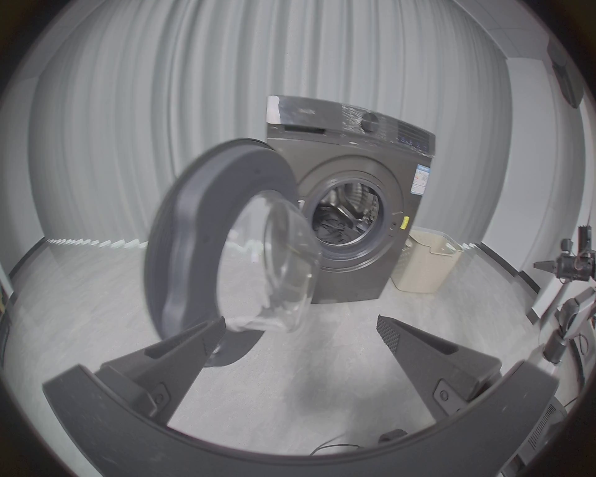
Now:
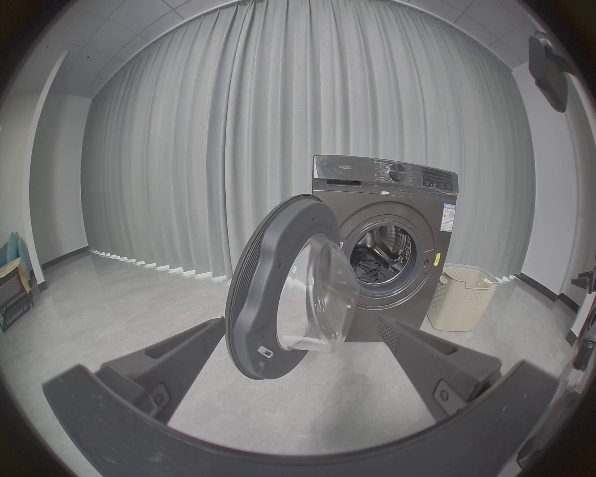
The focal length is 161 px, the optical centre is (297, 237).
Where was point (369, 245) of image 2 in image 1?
[333, 204]
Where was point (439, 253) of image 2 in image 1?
[407, 217]
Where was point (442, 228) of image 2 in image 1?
[413, 191]
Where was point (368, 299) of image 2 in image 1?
[332, 261]
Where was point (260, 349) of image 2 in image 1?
hidden
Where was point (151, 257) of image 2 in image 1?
[103, 234]
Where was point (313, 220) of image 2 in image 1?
[257, 173]
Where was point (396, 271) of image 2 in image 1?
[360, 231]
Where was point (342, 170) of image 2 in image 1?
[304, 114]
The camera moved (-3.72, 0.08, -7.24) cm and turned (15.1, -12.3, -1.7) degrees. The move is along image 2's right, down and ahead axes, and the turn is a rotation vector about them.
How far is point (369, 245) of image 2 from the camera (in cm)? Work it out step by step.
In image 1: (333, 204)
Lens distortion: small
Without the rotation = (333, 204) rotated by (-15.1, 12.3, 1.7) degrees = (371, 248)
Parallax in y = 248 - 245 = 3 px, too small to triangulate
Depth by eye ≈ 85.2 cm
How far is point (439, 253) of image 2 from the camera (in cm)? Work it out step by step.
In image 1: (407, 217)
Lens distortion: too large to triangulate
Depth by eye ≈ 53.0 cm
